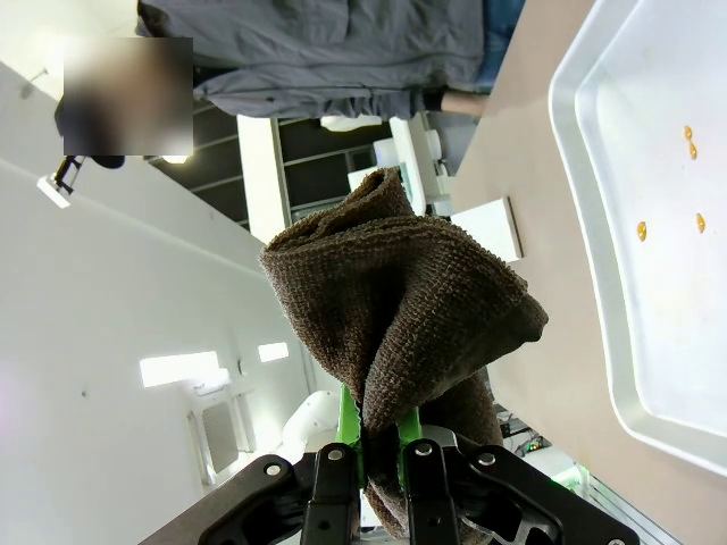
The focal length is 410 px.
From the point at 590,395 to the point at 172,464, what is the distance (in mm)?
2504

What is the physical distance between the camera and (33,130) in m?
1.54

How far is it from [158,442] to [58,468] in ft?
2.73

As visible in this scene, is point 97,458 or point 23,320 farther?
point 97,458

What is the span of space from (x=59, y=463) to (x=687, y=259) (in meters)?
2.13

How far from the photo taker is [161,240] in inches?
108.85

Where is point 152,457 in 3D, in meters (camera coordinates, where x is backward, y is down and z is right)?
(-2.065, 1.029, -1.237)

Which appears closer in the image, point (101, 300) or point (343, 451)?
point (343, 451)

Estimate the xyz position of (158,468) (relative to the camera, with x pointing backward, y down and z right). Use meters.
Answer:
(-2.079, 1.108, -1.217)

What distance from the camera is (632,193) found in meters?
0.31

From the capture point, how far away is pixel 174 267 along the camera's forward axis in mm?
2876

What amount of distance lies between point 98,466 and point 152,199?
1891mm

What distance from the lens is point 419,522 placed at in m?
0.07

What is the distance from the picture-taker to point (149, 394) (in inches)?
87.22

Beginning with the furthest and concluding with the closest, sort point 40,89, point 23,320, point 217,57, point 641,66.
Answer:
point 40,89
point 23,320
point 217,57
point 641,66

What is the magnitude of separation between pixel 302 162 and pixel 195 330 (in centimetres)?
403.4

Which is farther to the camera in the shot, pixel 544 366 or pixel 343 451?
pixel 544 366

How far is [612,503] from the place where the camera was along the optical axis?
61.0cm

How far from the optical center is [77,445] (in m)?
1.52

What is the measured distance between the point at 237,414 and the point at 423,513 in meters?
3.62

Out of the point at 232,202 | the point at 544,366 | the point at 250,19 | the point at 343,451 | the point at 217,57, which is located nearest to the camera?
the point at 343,451

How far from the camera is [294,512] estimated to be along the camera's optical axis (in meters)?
0.09

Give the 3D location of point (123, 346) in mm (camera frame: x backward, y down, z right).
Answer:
(-2084, 373, -1378)
